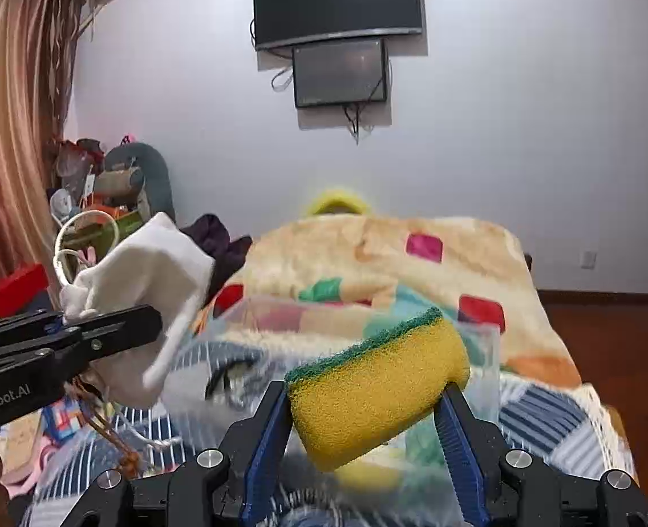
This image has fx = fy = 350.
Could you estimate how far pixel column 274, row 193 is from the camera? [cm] 164.4 cm.
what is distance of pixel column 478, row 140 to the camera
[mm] 1350 mm.
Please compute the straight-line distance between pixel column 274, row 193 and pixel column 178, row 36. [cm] 101.5 cm.
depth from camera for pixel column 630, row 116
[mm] 1083 mm.
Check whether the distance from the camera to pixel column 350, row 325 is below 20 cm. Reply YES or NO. NO.
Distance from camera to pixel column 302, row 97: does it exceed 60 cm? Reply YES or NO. YES.
